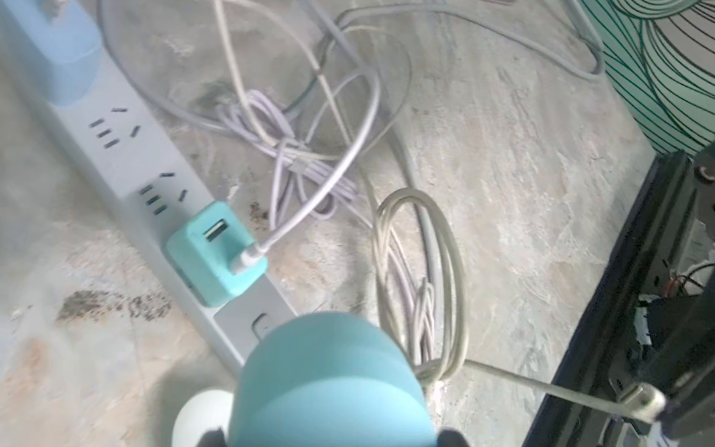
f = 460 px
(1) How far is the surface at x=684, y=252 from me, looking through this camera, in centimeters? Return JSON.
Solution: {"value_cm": 59.3}
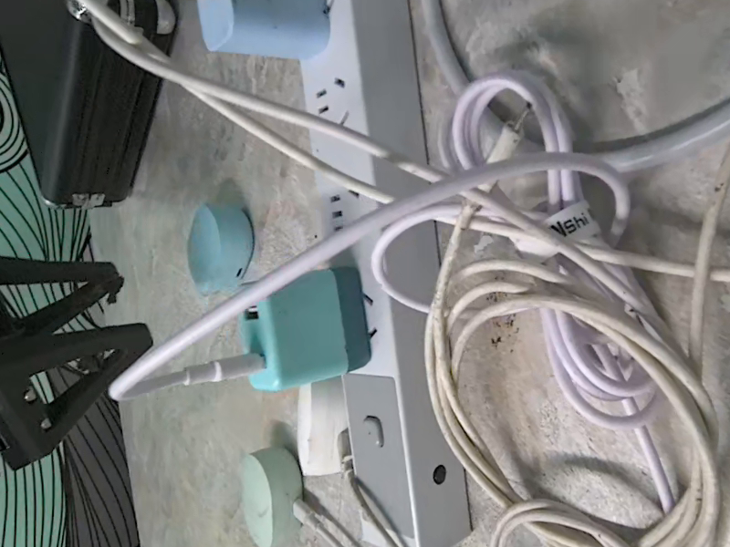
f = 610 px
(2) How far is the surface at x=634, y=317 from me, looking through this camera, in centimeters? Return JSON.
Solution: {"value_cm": 16.6}
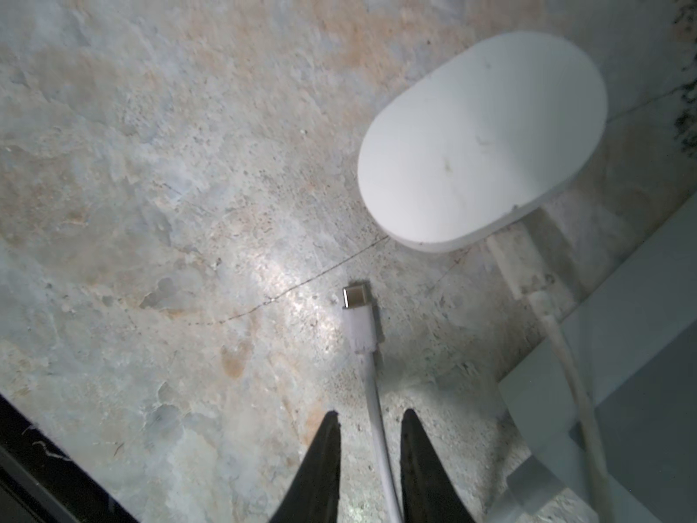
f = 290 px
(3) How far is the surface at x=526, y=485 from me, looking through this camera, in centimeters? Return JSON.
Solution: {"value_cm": 9.2}
